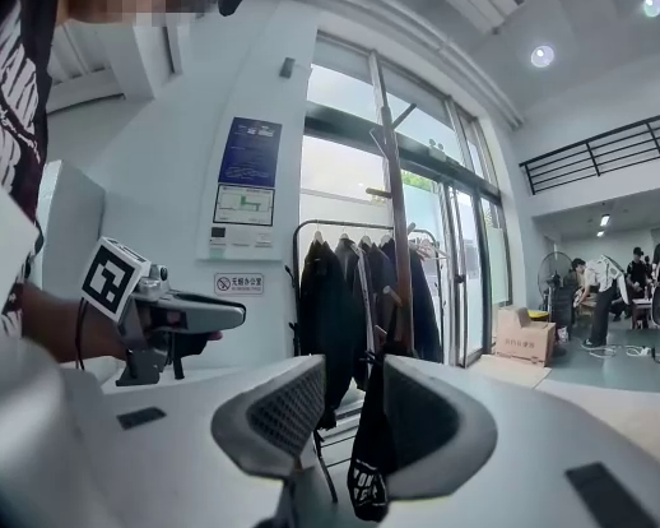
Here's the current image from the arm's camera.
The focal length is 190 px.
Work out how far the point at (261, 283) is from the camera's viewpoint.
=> 96cm
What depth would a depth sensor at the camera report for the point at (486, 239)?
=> 221cm
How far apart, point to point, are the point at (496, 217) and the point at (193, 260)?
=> 403cm
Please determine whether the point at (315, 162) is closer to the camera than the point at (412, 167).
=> yes
